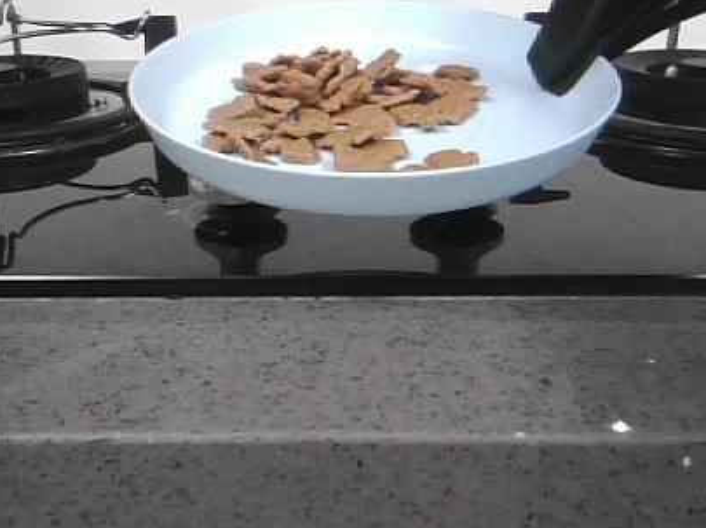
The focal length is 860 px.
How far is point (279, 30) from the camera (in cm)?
40.1
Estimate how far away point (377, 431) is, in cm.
23.3
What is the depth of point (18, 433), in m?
0.23
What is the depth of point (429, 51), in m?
0.40
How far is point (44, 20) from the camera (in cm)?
78.0
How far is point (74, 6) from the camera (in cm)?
77.4
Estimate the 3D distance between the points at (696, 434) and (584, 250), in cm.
63.7
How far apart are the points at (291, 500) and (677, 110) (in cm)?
35.0
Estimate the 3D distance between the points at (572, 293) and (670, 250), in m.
0.20
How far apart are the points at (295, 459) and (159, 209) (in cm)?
63.9
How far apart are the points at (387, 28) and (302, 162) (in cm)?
13.6
